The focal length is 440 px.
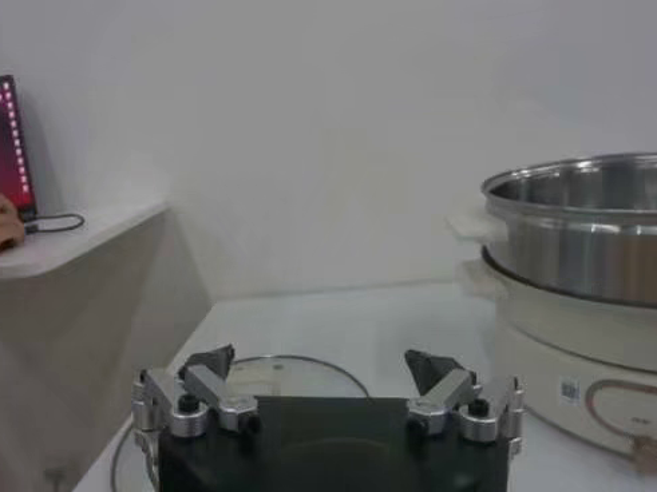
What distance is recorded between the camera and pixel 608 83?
2.287 feet

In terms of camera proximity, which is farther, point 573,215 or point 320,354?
point 320,354

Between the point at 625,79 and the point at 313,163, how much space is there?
0.49m

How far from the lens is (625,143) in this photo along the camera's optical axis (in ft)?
2.35

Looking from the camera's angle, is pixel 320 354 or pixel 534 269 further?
pixel 320 354

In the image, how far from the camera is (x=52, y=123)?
2.564 ft

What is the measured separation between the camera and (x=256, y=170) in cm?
77.8

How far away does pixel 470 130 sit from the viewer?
28.82 inches

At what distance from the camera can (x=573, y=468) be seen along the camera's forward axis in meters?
0.40

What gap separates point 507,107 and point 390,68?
19.6 centimetres

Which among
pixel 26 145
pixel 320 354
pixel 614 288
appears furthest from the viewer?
pixel 26 145

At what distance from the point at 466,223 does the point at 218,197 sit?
18.91 inches

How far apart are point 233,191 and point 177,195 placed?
0.11m

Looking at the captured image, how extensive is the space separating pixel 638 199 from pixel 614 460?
31.0 cm

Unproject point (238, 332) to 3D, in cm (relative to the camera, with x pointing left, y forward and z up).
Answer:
(15.1, 73.1, -14.5)

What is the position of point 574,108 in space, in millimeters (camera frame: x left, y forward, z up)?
(-383, 711, 213)

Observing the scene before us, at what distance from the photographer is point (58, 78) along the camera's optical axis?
0.76 metres

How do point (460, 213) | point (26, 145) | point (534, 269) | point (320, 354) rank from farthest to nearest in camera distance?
point (26, 145) → point (320, 354) → point (460, 213) → point (534, 269)

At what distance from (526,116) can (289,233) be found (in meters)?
0.43

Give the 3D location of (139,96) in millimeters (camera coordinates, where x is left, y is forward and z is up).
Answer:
(331, 757, 261)

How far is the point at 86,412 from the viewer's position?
3.097ft

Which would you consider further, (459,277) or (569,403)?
(459,277)

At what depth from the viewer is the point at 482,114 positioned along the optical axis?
28.51 inches
